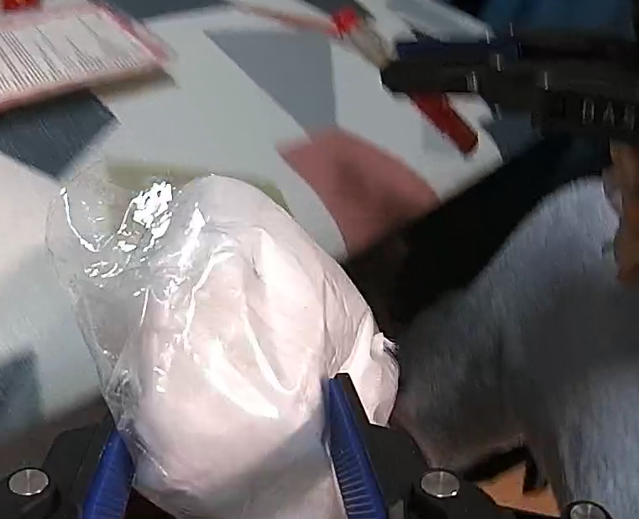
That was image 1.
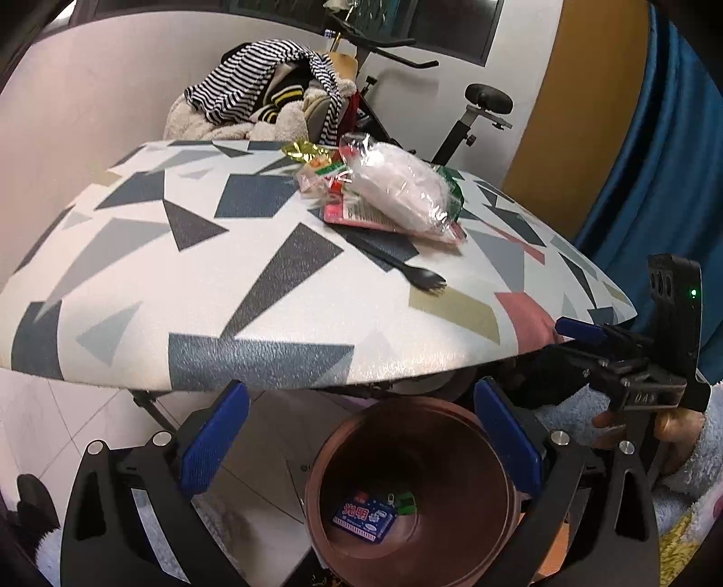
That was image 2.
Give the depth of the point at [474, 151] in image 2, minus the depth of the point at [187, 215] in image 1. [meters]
1.013

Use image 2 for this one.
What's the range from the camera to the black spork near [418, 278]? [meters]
0.235

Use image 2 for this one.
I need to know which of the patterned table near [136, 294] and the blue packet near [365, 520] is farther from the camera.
blue packet

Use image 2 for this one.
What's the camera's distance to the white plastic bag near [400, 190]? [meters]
0.251

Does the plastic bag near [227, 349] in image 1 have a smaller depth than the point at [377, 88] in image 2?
Yes.

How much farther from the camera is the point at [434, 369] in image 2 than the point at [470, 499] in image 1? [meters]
0.113

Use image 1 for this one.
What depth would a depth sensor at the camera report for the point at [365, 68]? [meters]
0.380

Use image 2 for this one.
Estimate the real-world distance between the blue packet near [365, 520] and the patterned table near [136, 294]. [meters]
0.470

